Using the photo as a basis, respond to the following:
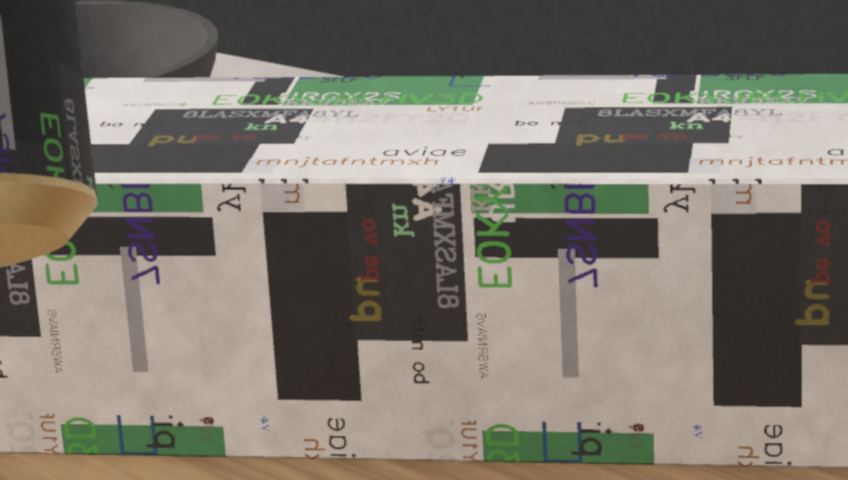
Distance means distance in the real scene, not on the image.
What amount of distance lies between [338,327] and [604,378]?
0.182 ft

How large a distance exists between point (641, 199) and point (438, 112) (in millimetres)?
62

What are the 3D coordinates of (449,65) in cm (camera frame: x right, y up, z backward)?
(2.9, 19.6, -281.6)

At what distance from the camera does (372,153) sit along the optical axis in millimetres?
515

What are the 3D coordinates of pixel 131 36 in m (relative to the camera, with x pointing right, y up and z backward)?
(-0.086, 0.060, -0.738)

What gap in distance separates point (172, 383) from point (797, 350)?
0.425ft

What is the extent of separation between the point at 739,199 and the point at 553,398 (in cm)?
5.8

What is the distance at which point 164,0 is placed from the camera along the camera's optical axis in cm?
312.7

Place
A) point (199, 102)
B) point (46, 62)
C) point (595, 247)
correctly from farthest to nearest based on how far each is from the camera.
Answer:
point (199, 102) > point (595, 247) > point (46, 62)

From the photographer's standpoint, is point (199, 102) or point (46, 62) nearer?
point (46, 62)

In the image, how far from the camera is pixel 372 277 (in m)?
0.51

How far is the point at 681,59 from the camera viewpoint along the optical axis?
2.79 m

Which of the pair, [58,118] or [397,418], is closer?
[58,118]

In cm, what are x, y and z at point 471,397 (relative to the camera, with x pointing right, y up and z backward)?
(1.0, -3.2, -51.6)

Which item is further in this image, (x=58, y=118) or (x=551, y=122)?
(x=551, y=122)

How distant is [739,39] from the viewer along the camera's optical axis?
9.347 ft

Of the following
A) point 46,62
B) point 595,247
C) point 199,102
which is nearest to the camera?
point 46,62

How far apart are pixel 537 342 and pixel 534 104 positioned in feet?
0.19

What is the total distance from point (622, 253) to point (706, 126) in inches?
1.52

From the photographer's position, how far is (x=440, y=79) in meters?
0.56

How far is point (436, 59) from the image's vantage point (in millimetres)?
2839

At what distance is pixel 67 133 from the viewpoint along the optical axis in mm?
299

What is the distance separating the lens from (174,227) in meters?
0.51
